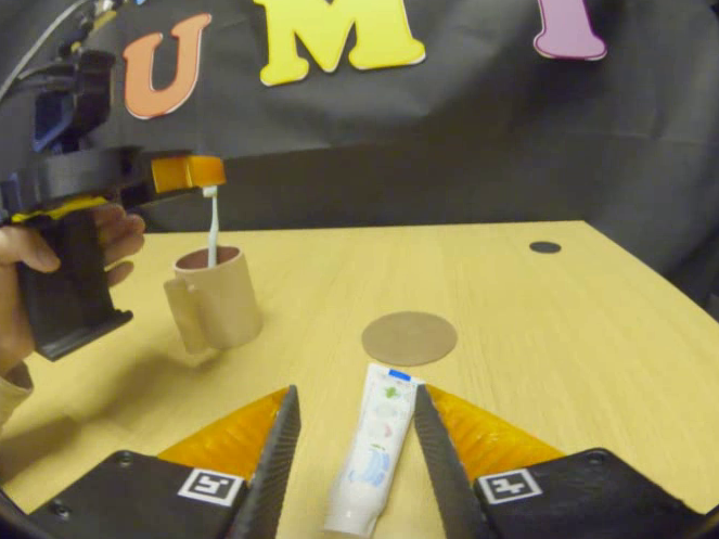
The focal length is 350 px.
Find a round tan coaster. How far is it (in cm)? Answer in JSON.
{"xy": [409, 338], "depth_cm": 32.0}
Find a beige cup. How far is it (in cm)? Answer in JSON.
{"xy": [212, 297], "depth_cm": 30.2}
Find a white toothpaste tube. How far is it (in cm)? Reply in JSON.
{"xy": [389, 387], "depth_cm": 22.9}
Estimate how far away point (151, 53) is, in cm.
70.7
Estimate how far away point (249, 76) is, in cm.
67.0
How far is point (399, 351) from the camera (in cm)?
30.2
